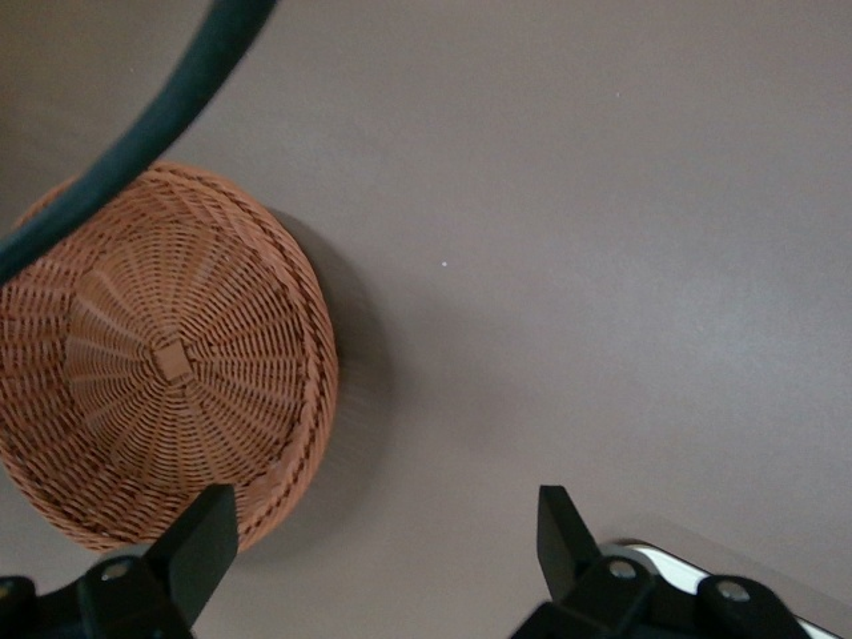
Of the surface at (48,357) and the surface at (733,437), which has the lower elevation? Of the surface at (48,357) and the surface at (733,437), the surface at (733,437) is lower.
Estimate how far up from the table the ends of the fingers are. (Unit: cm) The fingertips are 22.1 cm off the table.
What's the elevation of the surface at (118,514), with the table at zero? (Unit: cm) The surface at (118,514) is 3.4 cm above the table.
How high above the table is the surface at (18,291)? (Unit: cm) Relative to the table, the height of the surface at (18,291) is 4.2 cm.
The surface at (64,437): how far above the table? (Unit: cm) Relative to the table, the height of the surface at (64,437) is 2.3 cm.
